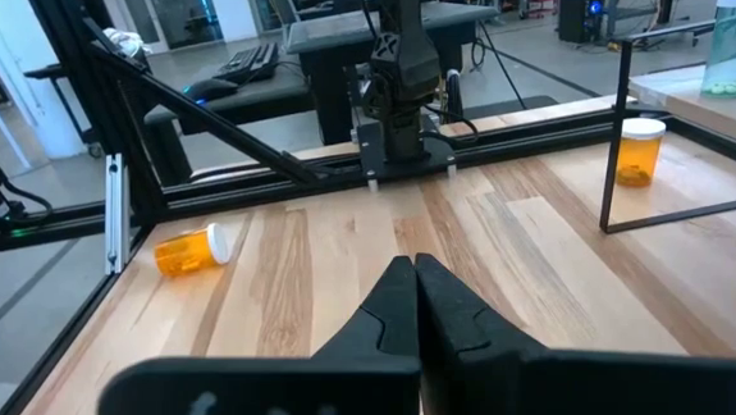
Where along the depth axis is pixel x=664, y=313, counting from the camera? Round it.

approximately 31cm

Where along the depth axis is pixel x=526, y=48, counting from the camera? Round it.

approximately 449cm

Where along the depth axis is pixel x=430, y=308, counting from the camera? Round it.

approximately 8cm

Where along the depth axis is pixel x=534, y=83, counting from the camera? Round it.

approximately 346cm

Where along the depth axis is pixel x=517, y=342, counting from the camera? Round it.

approximately 6cm

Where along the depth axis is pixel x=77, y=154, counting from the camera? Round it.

approximately 373cm

